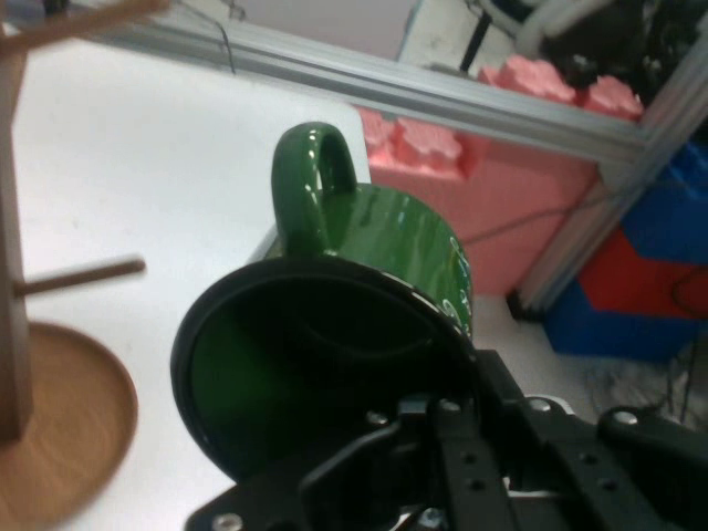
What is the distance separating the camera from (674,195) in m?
1.179

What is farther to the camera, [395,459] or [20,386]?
[20,386]

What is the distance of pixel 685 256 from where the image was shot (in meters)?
1.286

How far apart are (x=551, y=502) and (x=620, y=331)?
4.782ft

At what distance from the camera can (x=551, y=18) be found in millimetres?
1335

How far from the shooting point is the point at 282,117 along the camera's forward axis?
75.5 centimetres

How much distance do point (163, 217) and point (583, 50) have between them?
106.5 centimetres

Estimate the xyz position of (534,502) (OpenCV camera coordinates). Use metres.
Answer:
(0.029, 0.039, 0.109)

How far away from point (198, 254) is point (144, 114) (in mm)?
202

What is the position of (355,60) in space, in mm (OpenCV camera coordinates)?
(3, -299, 979)

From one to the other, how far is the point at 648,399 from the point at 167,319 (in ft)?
4.218

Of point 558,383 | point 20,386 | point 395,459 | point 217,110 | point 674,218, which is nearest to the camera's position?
point 395,459

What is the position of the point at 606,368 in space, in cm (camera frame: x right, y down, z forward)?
(56.7, 23.3, 151.1)

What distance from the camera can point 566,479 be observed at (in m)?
0.109

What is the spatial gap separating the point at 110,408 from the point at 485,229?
100.4cm

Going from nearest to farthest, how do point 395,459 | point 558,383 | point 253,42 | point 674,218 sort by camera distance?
point 395,459 → point 253,42 → point 674,218 → point 558,383

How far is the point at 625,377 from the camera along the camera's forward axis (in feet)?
4.960

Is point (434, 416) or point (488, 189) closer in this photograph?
point (434, 416)

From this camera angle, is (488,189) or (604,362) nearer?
(488,189)

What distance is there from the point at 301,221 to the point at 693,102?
3.677 feet

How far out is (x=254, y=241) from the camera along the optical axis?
59.6 cm

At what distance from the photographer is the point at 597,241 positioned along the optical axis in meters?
1.332

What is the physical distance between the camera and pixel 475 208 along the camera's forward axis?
4.188ft
